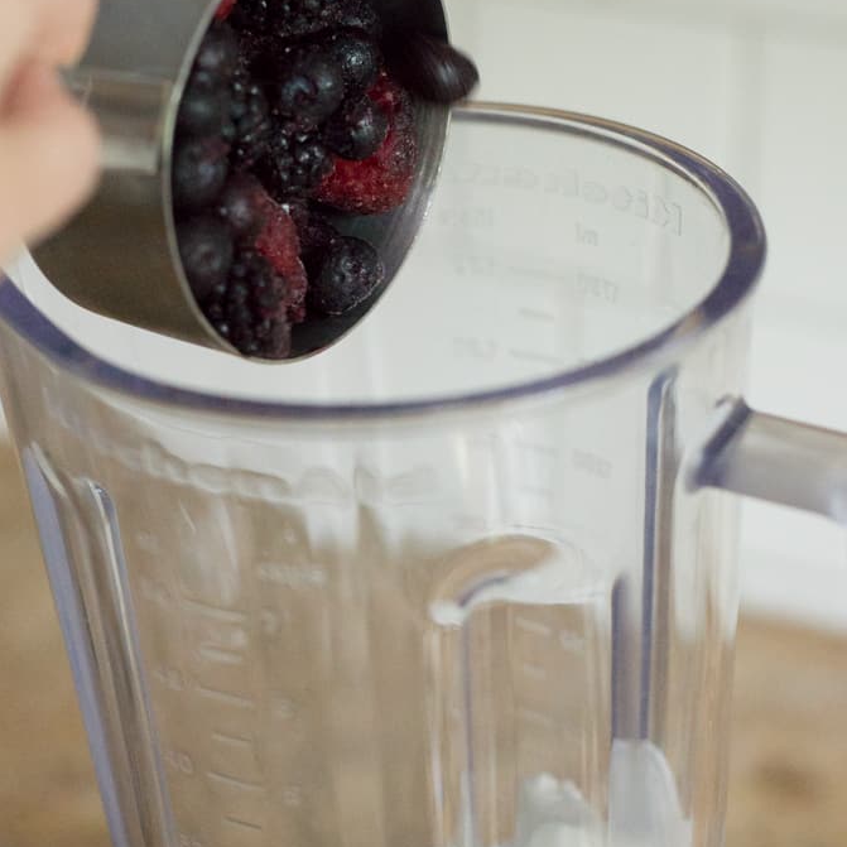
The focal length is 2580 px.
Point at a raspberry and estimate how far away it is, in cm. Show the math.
Pixel: (381, 165)
Edge pixels: (352, 211), (407, 96)
Apparent size = sqrt((407 - 352)^2 + (211 - 96)^2) = 127 px
Actual size ≈ 2.3 cm
Depth = focal length * actual size / apparent size = 2580 * 2.3 / 127 = 46.7 cm
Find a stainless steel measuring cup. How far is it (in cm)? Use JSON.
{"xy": [153, 71], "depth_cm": 40.4}
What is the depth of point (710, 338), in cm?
41.2
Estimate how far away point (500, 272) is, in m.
0.516
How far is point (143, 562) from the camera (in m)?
0.434
